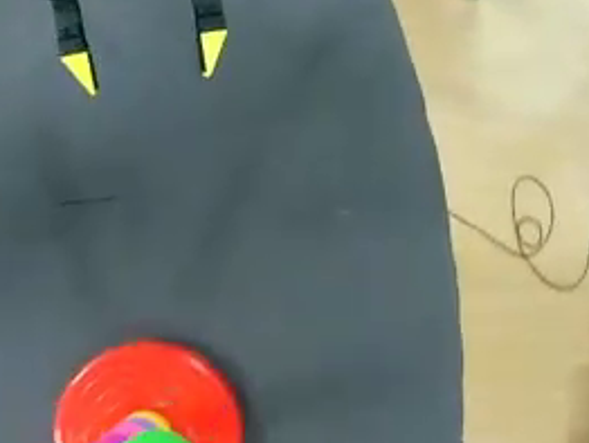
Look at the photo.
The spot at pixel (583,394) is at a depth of 123.8 centimetres.
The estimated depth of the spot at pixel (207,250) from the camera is 44.9 centimetres.
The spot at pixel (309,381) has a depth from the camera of 42.3 centimetres.
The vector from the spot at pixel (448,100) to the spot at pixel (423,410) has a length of 124.7 centimetres.
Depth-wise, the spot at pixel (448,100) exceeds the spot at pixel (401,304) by 100.7 centimetres.
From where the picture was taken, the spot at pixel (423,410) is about 42.9 centimetres away.
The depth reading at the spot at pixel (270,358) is 42.5 centimetres.
